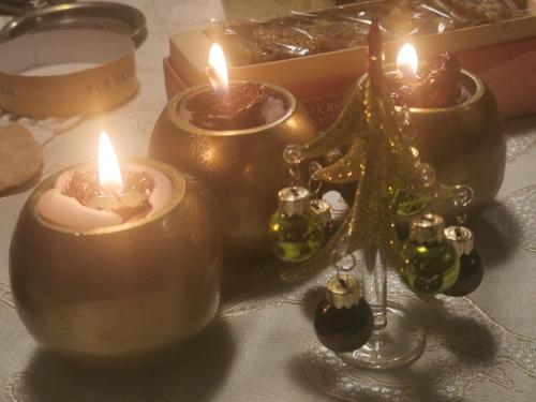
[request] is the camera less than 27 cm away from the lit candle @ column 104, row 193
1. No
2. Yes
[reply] 1
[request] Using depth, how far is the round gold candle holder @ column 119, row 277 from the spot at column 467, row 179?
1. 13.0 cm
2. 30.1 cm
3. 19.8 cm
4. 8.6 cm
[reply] 3
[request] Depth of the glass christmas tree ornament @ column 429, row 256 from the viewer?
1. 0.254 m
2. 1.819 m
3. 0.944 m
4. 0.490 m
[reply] 4
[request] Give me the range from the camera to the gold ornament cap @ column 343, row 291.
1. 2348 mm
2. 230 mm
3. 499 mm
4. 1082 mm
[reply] 3
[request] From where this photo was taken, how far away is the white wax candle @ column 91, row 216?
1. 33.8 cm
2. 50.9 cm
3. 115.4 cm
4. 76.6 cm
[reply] 2
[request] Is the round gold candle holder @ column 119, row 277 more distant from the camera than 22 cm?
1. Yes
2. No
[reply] 1
